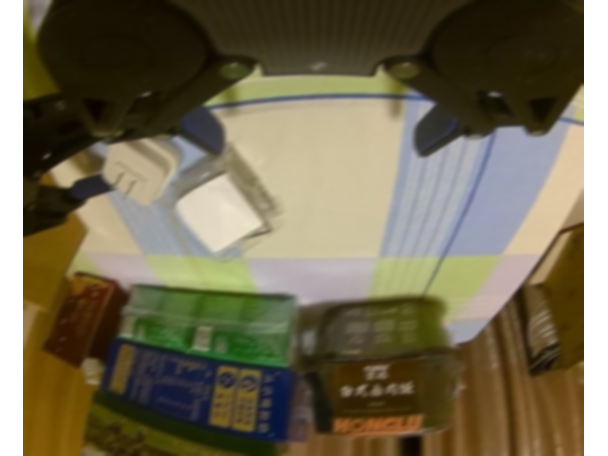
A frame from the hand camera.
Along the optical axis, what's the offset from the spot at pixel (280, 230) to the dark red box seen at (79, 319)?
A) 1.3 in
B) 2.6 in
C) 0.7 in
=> B
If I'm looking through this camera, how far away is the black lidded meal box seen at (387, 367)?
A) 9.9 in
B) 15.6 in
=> A
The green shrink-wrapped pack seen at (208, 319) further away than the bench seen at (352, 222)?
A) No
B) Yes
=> B
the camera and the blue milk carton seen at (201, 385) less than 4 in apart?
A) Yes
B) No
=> B
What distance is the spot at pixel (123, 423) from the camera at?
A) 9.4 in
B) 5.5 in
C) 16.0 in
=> A
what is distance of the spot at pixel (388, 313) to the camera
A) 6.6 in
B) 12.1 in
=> B
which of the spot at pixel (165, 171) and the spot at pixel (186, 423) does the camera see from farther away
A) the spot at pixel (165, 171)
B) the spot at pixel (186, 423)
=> B
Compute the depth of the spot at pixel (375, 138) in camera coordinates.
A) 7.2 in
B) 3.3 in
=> A
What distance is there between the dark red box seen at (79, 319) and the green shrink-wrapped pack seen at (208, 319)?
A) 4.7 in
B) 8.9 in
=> B
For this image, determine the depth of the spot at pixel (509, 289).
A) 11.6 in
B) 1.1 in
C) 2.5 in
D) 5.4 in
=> A
